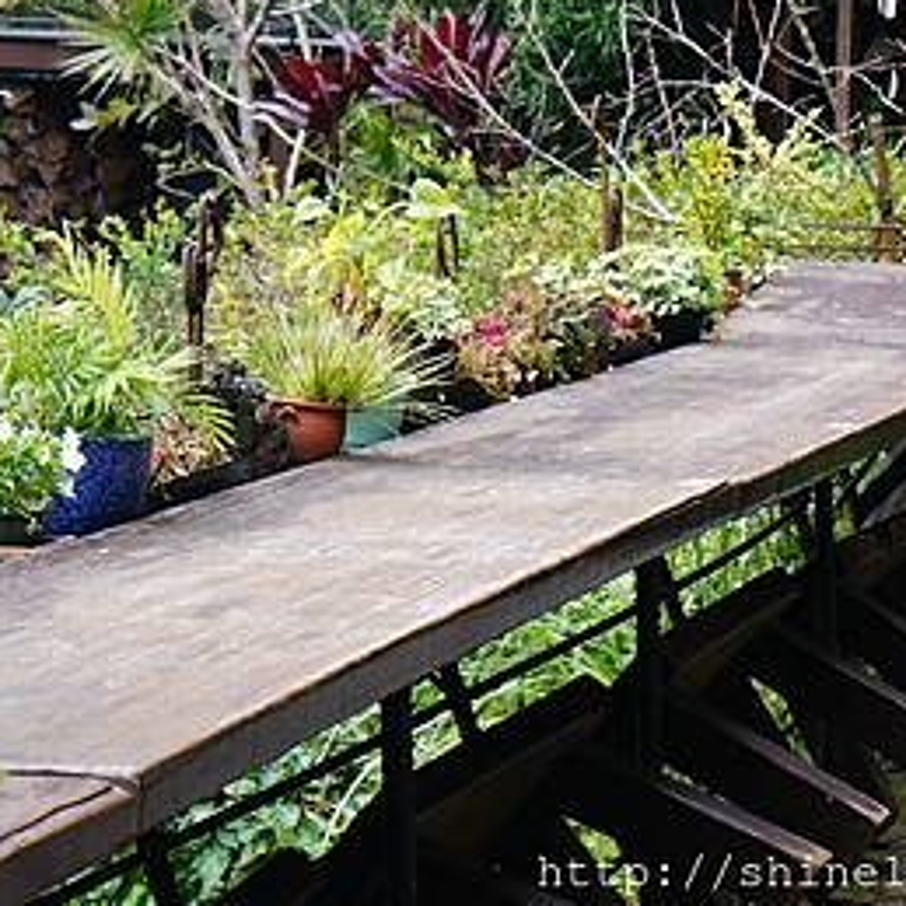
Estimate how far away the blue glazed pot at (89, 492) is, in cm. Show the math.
Opposite edges: (44, 508), (146, 507)
Actual size: about 15.4 cm
Size in the image = sqrt((146 - 44)^2 + (508 - 507)^2) = 102 px
Focal length: about 2990 px
Depth = focal length * actual size / size in the image = 2990 * 15.4 / 102 = 451.4 cm
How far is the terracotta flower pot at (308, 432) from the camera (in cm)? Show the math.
Opposite edges: (278, 412), (348, 412)
Actual size: about 12.3 cm
Size in the image = 348 - 278 = 70 px
Depth = focal length * actual size / size in the image = 2990 * 12.3 / 70 = 525.4 cm
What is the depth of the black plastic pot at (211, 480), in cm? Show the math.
Opposite edges: (157, 498), (253, 467)
Actual size: about 16.5 cm
Size in the image = sqrt((253 - 157)^2 + (498 - 467)^2) = 101 px
Depth = focal length * actual size / size in the image = 2990 * 16.5 / 101 = 488.5 cm
